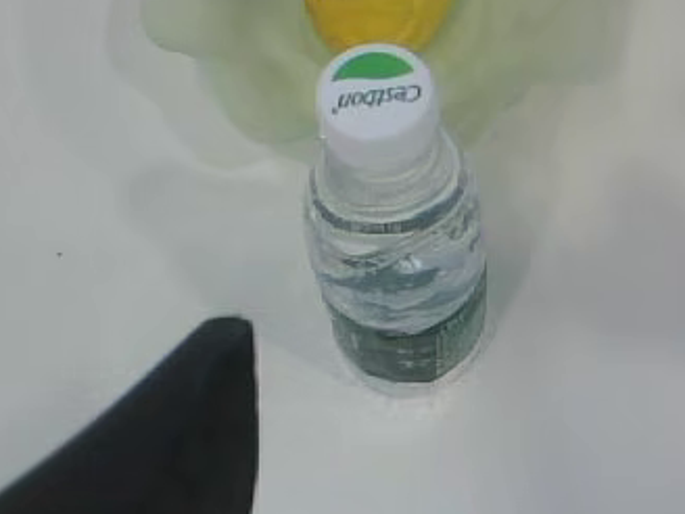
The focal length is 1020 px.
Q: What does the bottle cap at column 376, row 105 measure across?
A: ~3.0cm
